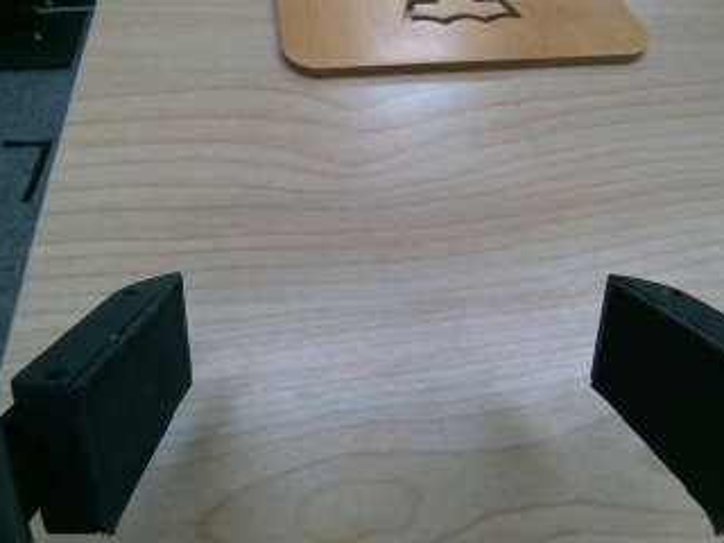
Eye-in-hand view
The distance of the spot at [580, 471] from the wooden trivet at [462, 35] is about 15.2 centimeters.
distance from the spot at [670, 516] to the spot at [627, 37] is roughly 16.9 centimeters
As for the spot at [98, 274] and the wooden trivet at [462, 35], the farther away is the wooden trivet at [462, 35].
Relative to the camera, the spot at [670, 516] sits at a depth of 10.6 centimeters.
